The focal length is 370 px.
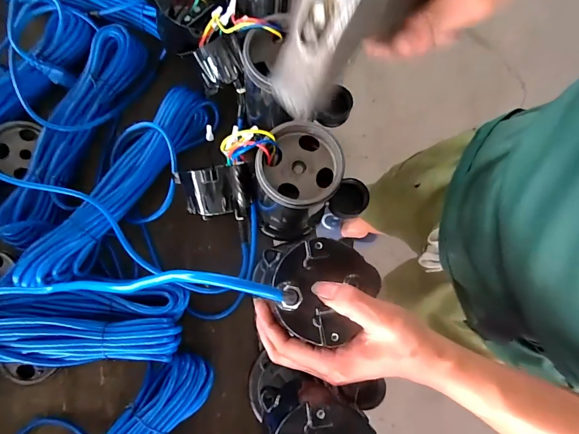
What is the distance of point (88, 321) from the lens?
17.37 inches

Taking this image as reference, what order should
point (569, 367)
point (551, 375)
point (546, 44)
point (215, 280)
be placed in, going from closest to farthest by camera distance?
point (215, 280)
point (569, 367)
point (551, 375)
point (546, 44)

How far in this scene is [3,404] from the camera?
0.45 meters

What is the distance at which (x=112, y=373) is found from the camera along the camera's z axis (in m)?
0.49

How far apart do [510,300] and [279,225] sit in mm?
277

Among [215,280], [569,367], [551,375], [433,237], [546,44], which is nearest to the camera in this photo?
[215,280]

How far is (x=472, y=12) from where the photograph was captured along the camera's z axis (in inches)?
9.30

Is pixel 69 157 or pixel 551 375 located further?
pixel 69 157

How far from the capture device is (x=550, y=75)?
4.463ft

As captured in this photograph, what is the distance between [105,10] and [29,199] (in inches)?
12.31

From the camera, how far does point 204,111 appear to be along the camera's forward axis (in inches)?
21.40

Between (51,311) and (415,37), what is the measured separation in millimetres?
497

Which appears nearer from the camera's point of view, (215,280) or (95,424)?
(215,280)

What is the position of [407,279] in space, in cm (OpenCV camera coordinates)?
(21.5, 11.5, 70.0)

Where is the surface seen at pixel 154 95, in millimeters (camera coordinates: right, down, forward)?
(-237, -213, 625)

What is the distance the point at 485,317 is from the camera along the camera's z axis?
0.41 meters

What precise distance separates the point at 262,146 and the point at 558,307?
0.976ft

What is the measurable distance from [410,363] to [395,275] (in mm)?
481

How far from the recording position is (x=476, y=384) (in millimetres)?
303

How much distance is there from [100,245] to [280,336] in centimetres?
32.0

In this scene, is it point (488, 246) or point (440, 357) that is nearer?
point (440, 357)

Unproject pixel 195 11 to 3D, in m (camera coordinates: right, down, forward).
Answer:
(-0.133, -0.287, 0.505)

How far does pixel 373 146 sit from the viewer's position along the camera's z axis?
4.938 feet
